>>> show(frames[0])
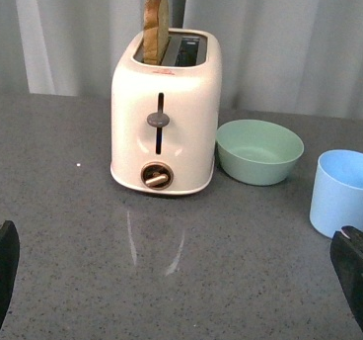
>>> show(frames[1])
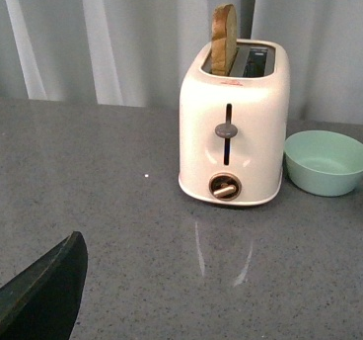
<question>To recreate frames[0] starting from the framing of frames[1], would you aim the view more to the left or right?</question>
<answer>right</answer>
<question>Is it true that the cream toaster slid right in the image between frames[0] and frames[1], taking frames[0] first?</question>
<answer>yes</answer>
